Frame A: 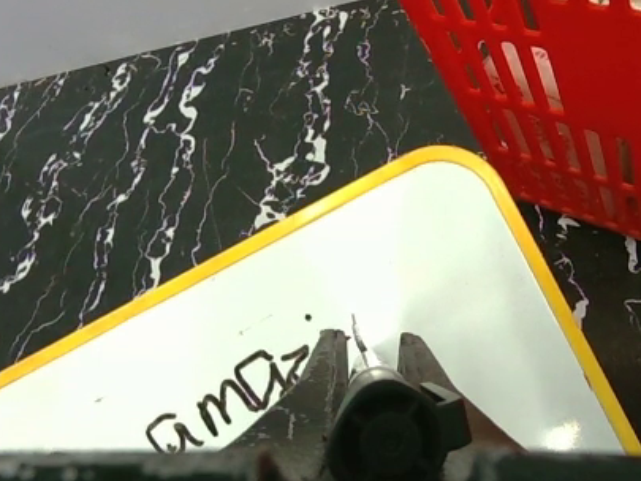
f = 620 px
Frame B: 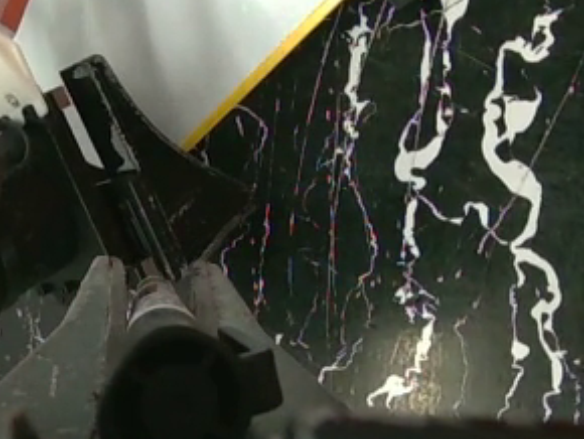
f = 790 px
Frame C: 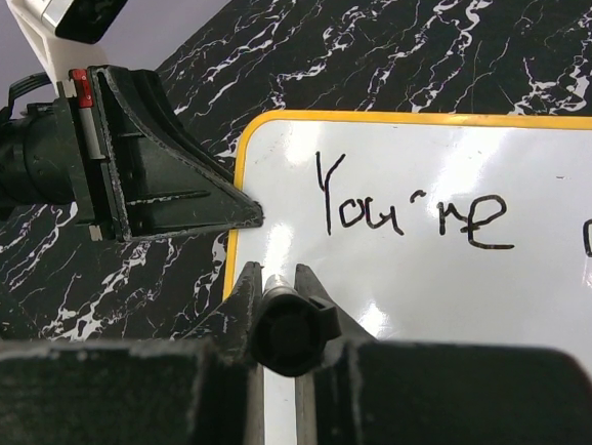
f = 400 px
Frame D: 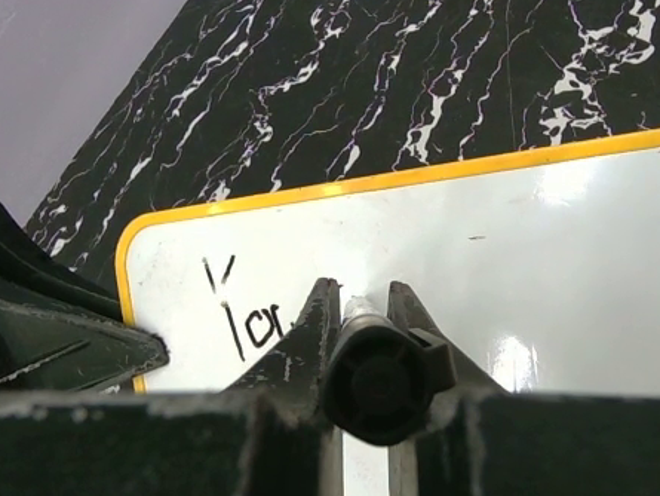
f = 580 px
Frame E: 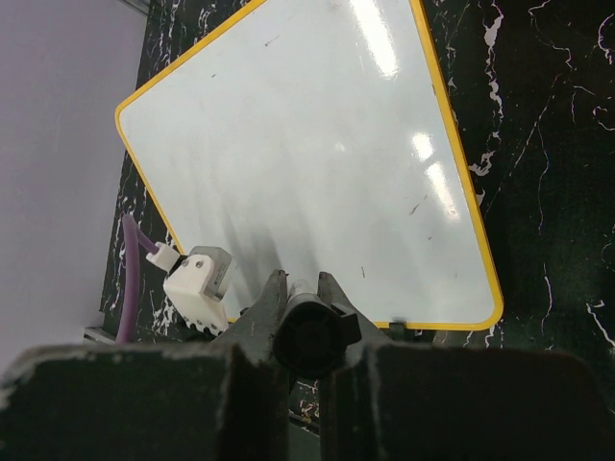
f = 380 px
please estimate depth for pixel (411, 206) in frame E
Somewhere near 10.6 inches.

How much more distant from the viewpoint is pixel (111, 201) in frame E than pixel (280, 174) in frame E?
That's about 18.6 inches.

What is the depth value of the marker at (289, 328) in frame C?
Estimated at 3.2 inches.

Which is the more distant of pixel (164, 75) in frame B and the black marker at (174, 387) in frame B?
pixel (164, 75) in frame B

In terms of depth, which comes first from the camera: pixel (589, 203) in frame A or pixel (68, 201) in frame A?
Should be pixel (589, 203) in frame A.

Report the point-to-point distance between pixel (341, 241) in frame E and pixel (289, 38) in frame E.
Looks like 6.2 inches.

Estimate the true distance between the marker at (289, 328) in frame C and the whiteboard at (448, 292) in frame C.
They're about 5.8 inches apart.

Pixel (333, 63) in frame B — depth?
15.5 inches.

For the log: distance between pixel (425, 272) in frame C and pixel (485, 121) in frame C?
About 3.2 inches, straight-line.

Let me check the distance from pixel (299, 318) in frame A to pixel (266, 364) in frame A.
Straight line: 0.9 inches.

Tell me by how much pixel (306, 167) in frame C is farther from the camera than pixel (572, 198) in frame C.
Just about 1.9 inches.

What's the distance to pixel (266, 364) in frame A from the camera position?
Approximately 9.1 inches.

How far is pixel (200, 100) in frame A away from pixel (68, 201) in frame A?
Looks like 6.1 inches.

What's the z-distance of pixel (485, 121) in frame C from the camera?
Pixel (485, 121) in frame C sits about 7.8 inches away.

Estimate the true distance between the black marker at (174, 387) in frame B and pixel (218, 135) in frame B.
roughly 14.1 inches

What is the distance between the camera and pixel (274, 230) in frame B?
Pixel (274, 230) in frame B sits about 15.8 inches away.

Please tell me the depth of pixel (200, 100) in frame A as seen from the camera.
Estimated at 24.0 inches.

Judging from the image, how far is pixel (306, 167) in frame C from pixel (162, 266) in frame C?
They're about 9.6 inches apart.

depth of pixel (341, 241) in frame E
Somewhere near 12.5 inches.

